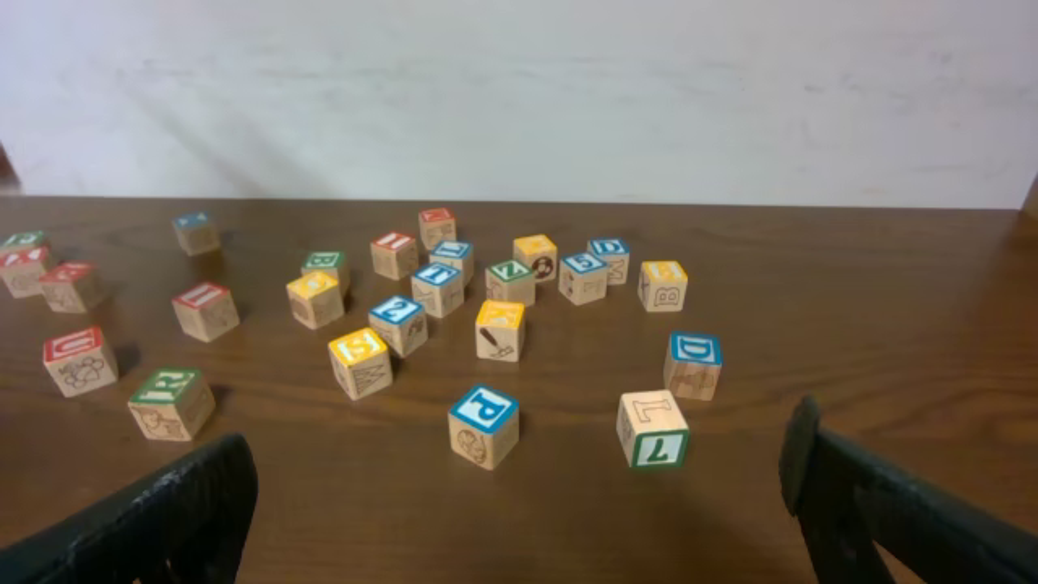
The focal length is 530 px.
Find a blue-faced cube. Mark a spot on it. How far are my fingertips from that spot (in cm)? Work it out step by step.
Where the fingertips would meet: pixel (513, 483), depth ≈ 9.5 cm
Blue-faced cube: pixel (484, 414), depth ≈ 28.8 cm
Ahead = object depth − fingertip depth = 28.8 − 9.5 = 19.3 cm
Right of the fingertips ≈ -1.6 cm
Down from the fingertips ≈ 3.3 cm
Straight-line distance = √(ahead² + right² + down²) = √(19.3² + (-1.6)² + 3.3²) = 19.6 cm
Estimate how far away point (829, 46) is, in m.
0.519
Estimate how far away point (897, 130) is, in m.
0.560
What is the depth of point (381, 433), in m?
0.316
